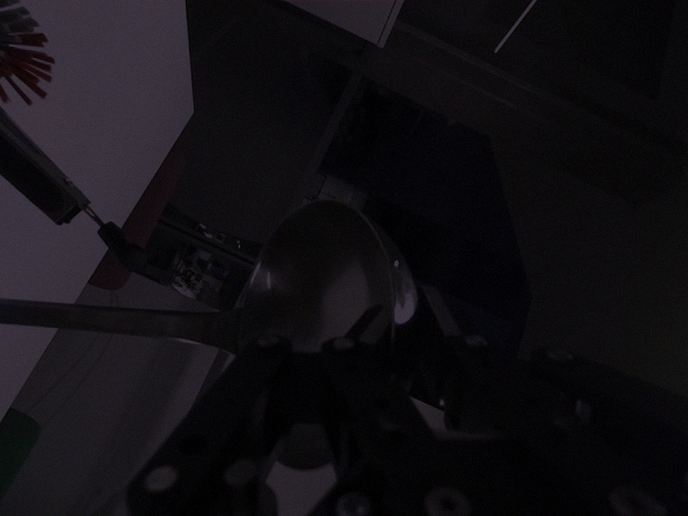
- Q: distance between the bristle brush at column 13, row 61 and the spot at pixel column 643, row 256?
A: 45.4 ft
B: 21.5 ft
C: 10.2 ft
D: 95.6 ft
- C
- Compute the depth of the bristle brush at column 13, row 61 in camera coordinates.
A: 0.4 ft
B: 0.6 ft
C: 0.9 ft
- C
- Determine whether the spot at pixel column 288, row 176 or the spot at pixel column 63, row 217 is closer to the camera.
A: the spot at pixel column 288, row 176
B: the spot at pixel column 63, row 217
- B
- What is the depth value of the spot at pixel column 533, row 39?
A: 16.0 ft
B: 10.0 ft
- B
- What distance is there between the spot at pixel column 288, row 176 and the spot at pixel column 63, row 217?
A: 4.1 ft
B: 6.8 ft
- B
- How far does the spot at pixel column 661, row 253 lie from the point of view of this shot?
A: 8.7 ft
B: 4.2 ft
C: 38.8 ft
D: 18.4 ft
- A
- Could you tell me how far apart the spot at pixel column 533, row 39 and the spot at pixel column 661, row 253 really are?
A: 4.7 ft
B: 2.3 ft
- A
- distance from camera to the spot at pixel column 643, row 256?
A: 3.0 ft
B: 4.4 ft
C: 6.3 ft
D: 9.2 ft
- D
